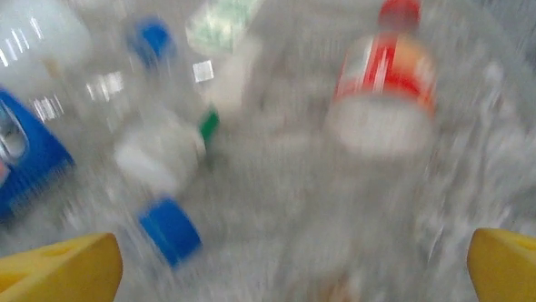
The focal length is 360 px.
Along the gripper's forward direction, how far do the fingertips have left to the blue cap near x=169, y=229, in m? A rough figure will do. 0.05 m.
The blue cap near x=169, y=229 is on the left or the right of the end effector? Left.
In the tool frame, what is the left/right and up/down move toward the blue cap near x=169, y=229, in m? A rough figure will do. Left 0.05 m / down 0.04 m.
